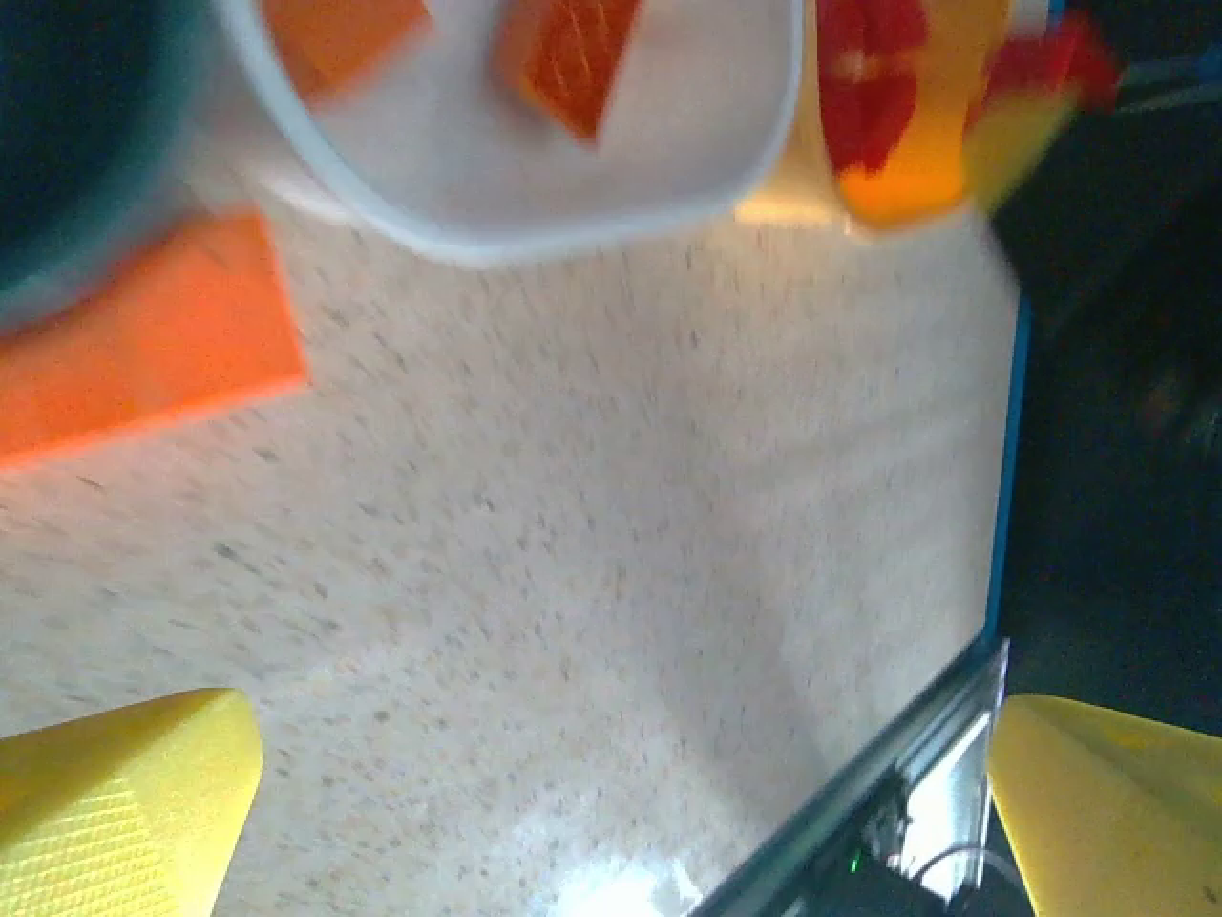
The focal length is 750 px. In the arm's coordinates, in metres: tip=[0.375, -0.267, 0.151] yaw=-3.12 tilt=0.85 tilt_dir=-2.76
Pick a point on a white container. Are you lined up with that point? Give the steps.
White container: at (430, 157)
Where the gripper would land if it went straight down: (228, 518)
Error right in the image ≈ 0.060 m
Error up in the image ≈ 0.093 m
Image right, in the arm's axes = (cos(yaw), sin(yaw)) = (cos(-3.12), sin(-3.12)) = (-1.000, -0.022)
Image up, in the arm's axes = (-sin(yaw), cos(yaw)) = (0.022, -1.000)
Move = error right * image right + error up * image up = 0.060 * (-1.000, -0.022) + 0.093 * (0.022, -1.000) = (-0.058, -0.094) m
Target = tip + move = (0.375, -0.267) + (-0.058, -0.094) = (0.317, -0.361) m
Distance to move = sqrt((-0.058)^2 + (-0.094)^2) = 0.110 m
Lined up (within 0.02 m)? 0.110 >= 0.02, so no
